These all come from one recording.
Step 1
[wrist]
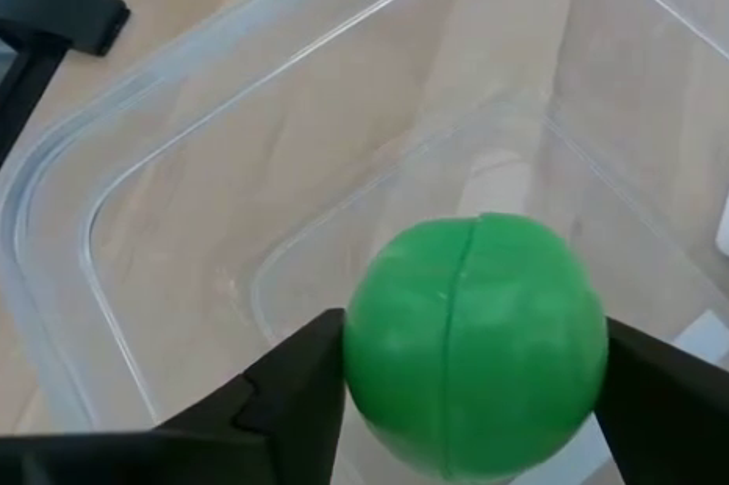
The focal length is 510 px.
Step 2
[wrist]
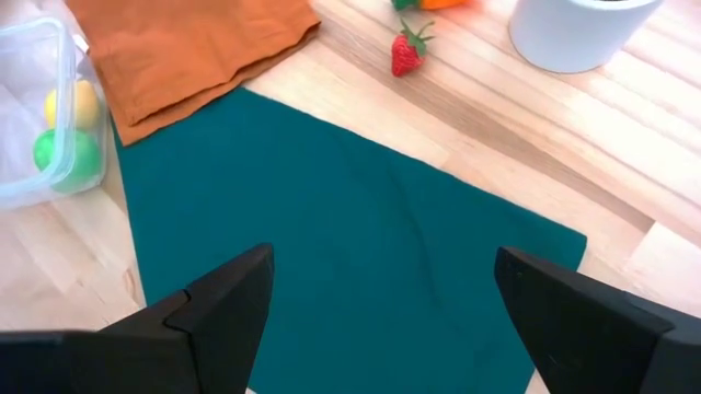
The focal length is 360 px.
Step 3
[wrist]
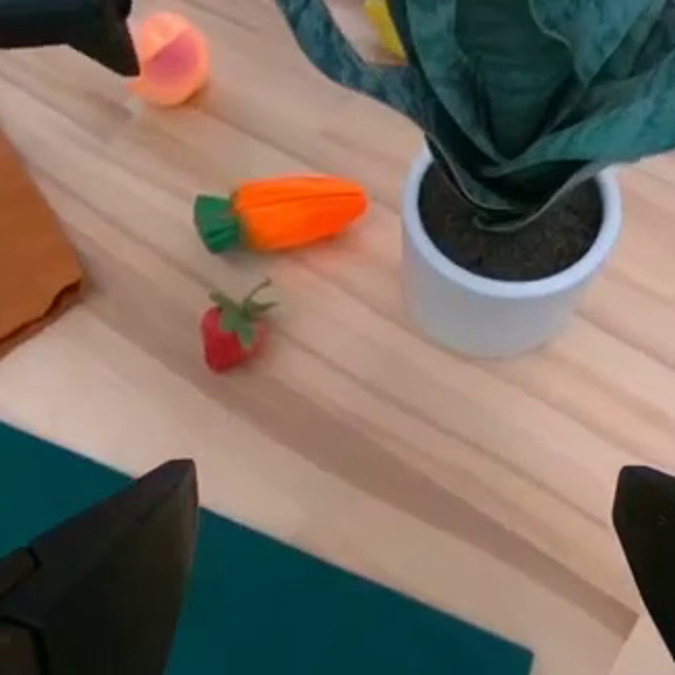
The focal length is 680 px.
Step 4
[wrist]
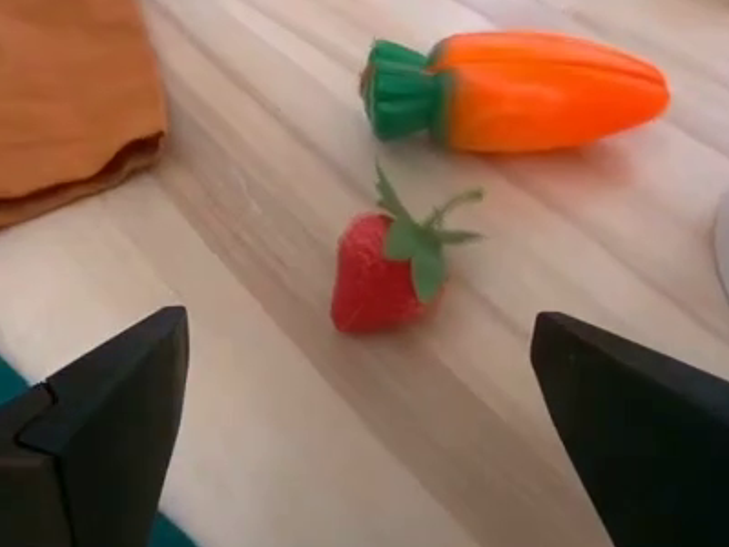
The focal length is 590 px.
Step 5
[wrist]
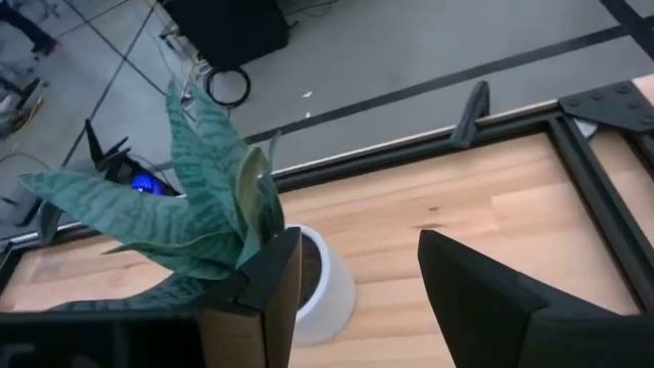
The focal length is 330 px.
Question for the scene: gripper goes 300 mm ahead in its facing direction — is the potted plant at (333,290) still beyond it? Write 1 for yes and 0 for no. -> 0
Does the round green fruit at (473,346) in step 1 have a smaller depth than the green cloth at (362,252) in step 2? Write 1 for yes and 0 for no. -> 1
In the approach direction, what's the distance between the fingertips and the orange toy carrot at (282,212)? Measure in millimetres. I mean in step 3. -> roughly 267 mm
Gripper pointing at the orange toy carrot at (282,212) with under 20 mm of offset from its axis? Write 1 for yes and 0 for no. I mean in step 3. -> 0
